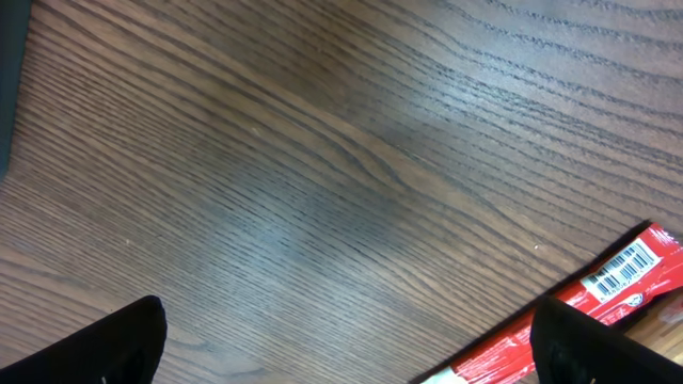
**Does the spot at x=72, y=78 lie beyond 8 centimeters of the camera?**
yep

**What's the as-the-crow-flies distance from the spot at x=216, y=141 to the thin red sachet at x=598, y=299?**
approx. 20.4 centimeters

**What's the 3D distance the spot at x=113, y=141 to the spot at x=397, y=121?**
approx. 14.0 centimeters

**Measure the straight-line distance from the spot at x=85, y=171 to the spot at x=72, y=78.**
approx. 4.6 centimeters

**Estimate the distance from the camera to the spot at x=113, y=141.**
approx. 17.2 centimeters

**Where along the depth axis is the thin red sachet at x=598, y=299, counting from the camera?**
approx. 17.1 centimeters

